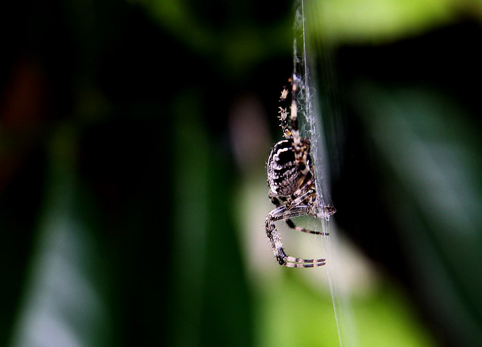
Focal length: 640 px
The physical length of the spider seen at [292, 184] comes to roughly 32 millimetres.
The distance from the camera to the spider seen at [292, 184] is 109 millimetres.
